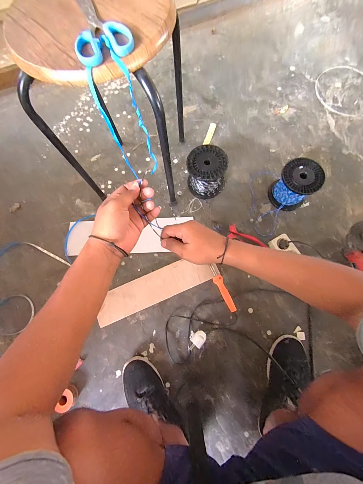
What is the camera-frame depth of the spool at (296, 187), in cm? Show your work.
Edge pixels: (317, 162), (273, 206)
Actual size across the view ≈ 19.6 cm
Size in the image = sqrt((317 - 273)^2 + (206 - 162)^2) = 62 px
Focal length ≈ 210 px
Distance from the camera = focal length * actual size / size in the image = 210 * 19.6 / 62 = 66.4 cm
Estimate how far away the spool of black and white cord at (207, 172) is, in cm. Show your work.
Edge pixels: (206, 144), (206, 199)
Actual size across the view ≈ 18.2 cm
Size in the image = 199 - 144 = 55 px
Distance from the camera = focal length * actual size / size in the image = 210 * 18.2 / 55 = 69.5 cm
